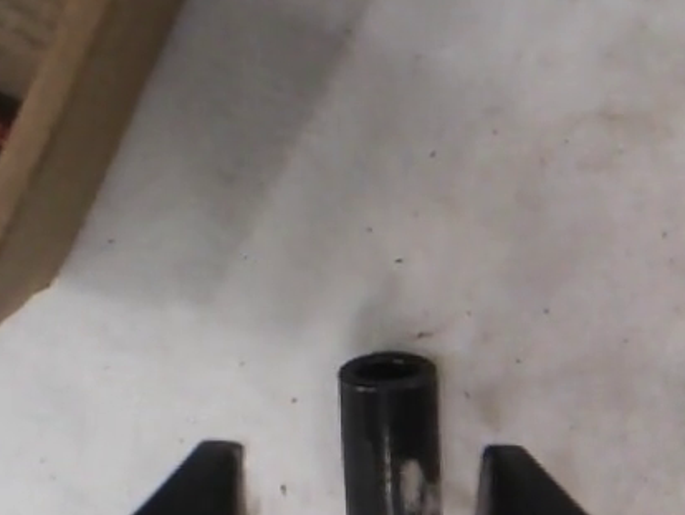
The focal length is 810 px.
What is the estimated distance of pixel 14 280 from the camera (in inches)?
4.78

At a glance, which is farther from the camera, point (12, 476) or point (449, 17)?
point (12, 476)

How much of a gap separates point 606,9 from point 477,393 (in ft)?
0.23

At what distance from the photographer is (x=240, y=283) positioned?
0.491 ft

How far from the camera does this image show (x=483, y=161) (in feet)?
0.47

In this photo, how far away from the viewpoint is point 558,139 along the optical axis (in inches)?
5.51

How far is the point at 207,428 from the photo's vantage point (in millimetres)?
157

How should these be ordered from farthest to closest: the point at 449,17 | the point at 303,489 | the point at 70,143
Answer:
the point at 303,489 → the point at 449,17 → the point at 70,143

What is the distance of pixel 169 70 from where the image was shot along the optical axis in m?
0.14

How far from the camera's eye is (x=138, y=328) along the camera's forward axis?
153 mm

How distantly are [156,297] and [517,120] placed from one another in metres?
0.07

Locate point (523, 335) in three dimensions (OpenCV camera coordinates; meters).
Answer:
(0.033, 0.014, 0.148)

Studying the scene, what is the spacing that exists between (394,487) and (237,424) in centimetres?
3.4

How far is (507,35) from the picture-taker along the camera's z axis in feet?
0.45

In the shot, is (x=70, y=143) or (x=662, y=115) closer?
(x=70, y=143)

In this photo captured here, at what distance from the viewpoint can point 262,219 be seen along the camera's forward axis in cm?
14.7

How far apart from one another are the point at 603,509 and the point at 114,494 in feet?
0.31

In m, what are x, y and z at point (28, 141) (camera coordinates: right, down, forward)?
(-0.040, -0.015, 0.106)

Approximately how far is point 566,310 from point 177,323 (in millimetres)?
71

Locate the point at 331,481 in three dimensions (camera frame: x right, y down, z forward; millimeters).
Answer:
(-2, 43, 157)

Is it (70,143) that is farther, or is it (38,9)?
(38,9)

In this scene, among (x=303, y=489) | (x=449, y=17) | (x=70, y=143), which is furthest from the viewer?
(x=303, y=489)

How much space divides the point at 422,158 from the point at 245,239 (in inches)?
1.38
